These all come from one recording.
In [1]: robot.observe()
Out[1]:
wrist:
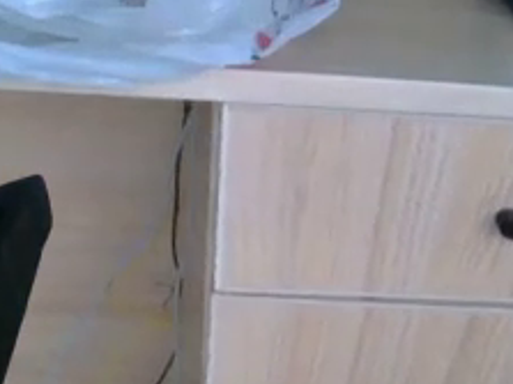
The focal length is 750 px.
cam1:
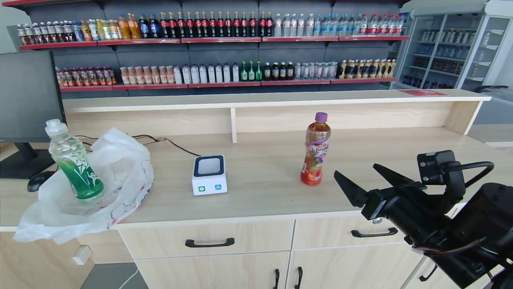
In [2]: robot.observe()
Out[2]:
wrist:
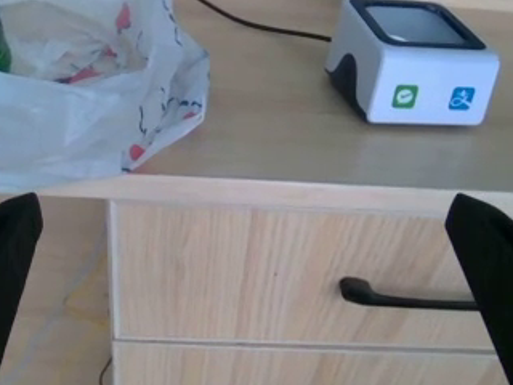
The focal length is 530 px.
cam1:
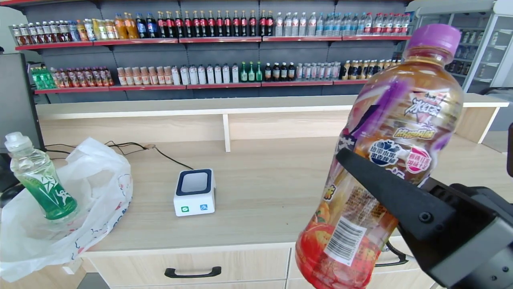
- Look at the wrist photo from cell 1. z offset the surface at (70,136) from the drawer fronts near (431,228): 481mm.
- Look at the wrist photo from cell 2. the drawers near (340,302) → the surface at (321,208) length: 92mm.
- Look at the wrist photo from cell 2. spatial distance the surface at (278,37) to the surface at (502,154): 271mm.
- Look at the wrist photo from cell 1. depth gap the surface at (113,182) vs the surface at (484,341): 467mm.
